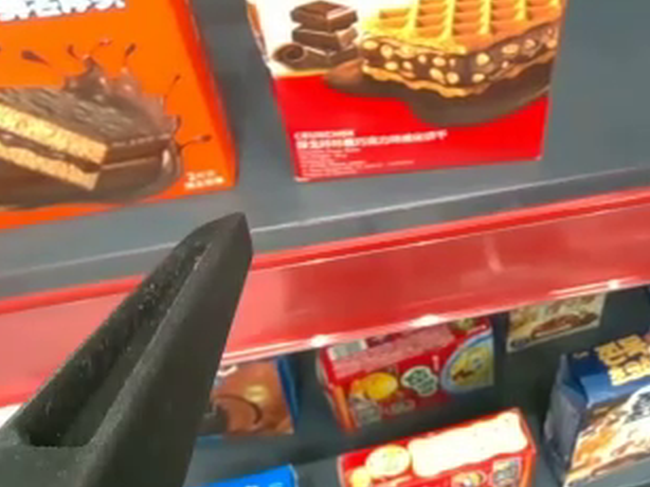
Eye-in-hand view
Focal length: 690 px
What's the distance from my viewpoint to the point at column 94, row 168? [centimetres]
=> 25.2 cm
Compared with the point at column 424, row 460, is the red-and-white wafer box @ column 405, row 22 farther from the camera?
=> No
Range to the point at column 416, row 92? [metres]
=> 0.235 m
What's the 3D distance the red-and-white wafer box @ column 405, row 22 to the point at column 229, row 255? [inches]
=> 4.9 in
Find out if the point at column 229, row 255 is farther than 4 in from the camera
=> Yes
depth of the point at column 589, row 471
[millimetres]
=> 524 mm
